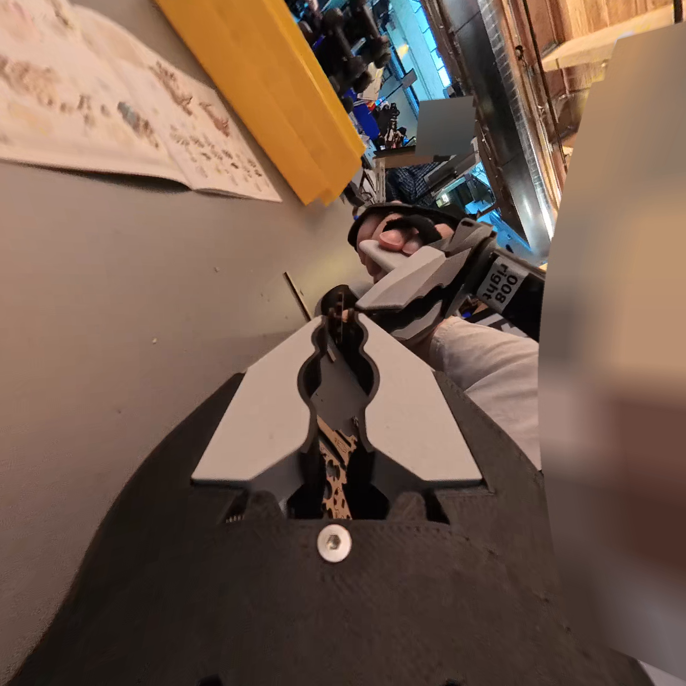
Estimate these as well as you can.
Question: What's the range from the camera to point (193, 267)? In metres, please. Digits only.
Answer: 0.197

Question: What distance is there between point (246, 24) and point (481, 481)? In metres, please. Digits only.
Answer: 0.471

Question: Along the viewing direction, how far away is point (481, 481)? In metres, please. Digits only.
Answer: 0.064

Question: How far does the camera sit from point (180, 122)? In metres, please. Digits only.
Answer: 0.247

